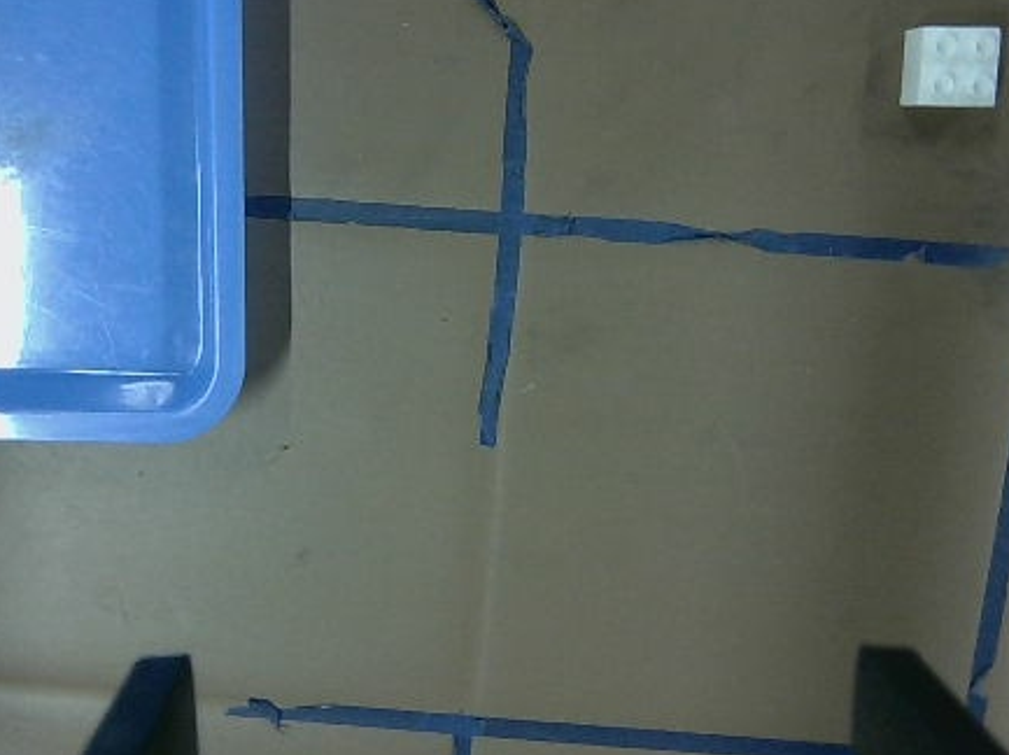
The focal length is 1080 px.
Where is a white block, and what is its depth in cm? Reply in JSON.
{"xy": [949, 61], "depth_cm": 44.1}
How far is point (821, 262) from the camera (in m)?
0.475
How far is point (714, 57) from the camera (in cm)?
46.2
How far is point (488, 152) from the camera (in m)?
0.470
